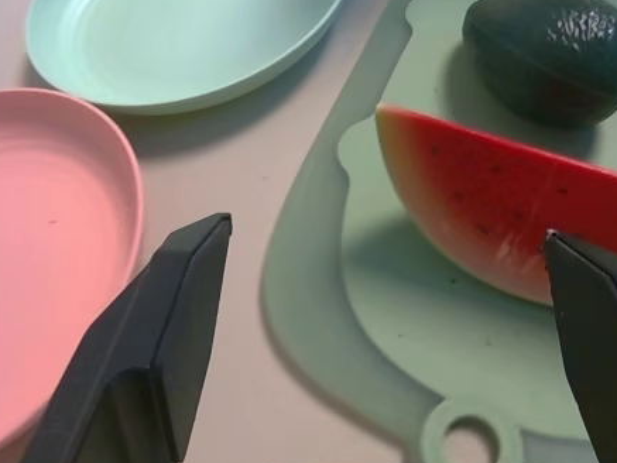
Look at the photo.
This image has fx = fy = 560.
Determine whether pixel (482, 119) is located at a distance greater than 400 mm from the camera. no
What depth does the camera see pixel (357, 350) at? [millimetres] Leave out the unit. 216
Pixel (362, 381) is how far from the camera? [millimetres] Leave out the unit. 209
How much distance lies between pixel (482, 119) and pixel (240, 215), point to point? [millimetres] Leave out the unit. 123
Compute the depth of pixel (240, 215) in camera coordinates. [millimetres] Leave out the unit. 262
